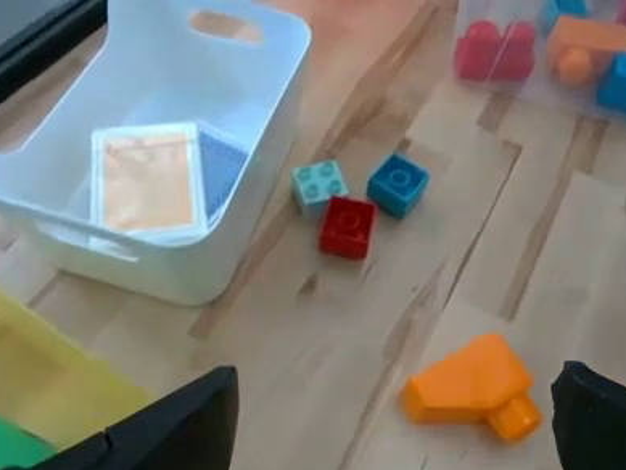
Input: Is the measured width of the orange brick at pixel [467, 383] above 8 cm?
[1] No
[2] Yes
Output: [1]
Input: camera fixed. does the orange brick at pixel [467, 383] move left or right to get centred horizontally?
[1] left
[2] right
Output: [1]
